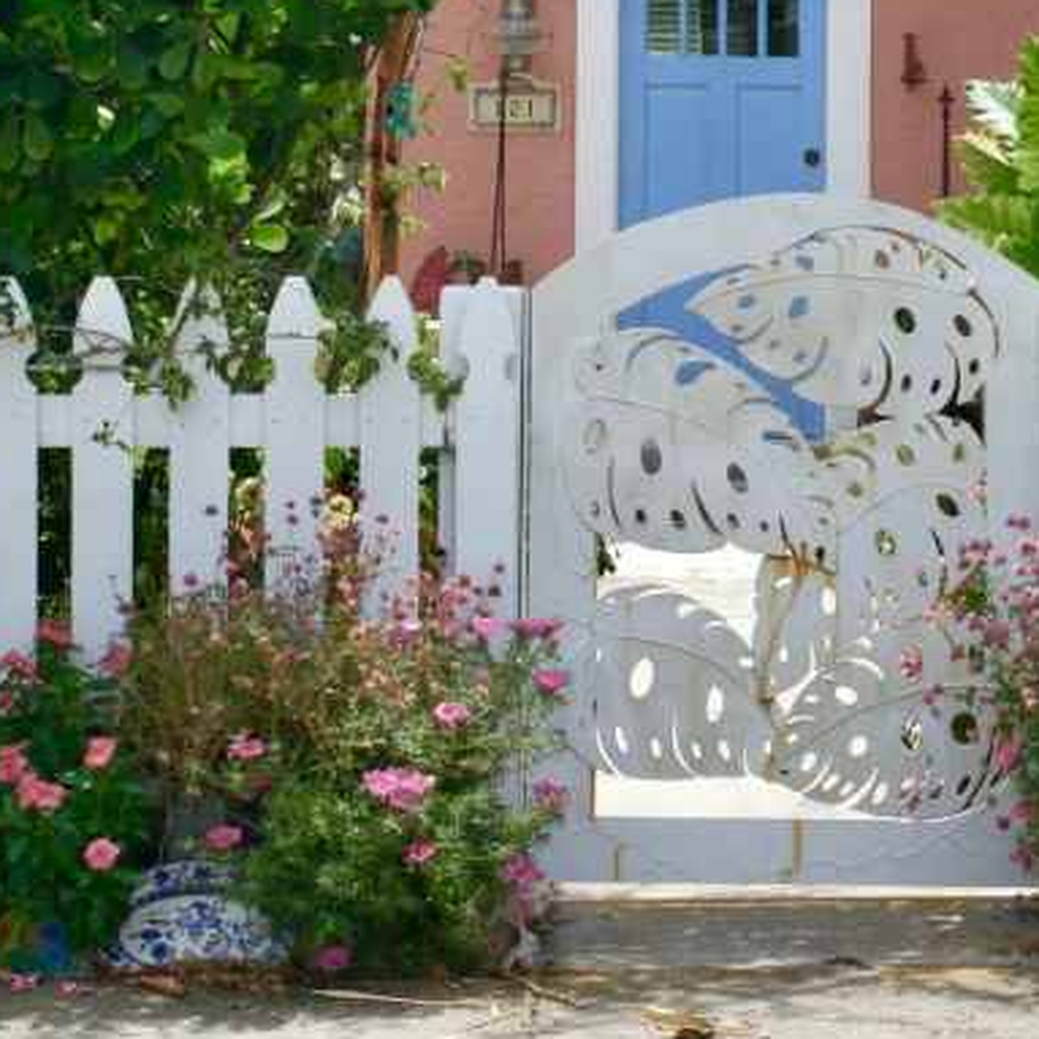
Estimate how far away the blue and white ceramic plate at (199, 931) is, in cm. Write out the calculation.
Opposite edges: (111, 951), (287, 947)
Physical size ≈ 30.7 cm
Size in pixels = √((287 − 111)² + (951 − 947)²) = 176 px
Focal length ≈ 2520 px
Distance from the camera = focal length × physical size / size in pixels = 2520 × 30.7 / 176 = 439.6 cm
